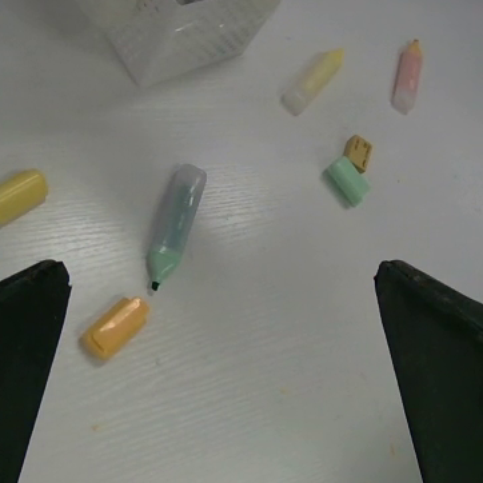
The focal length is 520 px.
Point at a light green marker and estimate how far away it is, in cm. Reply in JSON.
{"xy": [179, 206], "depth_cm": 39.6}
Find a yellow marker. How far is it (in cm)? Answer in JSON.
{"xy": [11, 199], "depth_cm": 33.8}
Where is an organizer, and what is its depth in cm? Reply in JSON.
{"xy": [162, 38], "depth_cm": 37.1}
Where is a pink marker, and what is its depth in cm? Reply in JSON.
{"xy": [404, 95], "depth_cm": 55.6}
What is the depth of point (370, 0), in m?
0.602
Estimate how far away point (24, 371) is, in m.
0.121
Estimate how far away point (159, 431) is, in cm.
34.4
